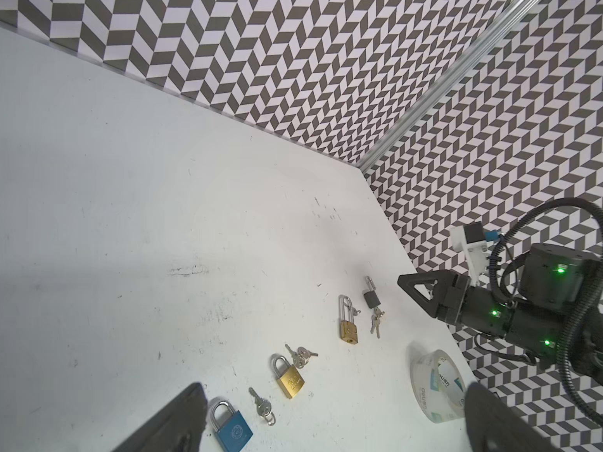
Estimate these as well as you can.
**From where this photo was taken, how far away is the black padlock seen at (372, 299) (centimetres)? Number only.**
46.2

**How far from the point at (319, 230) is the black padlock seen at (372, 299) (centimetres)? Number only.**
15.5

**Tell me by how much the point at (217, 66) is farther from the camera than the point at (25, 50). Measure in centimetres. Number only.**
14.2

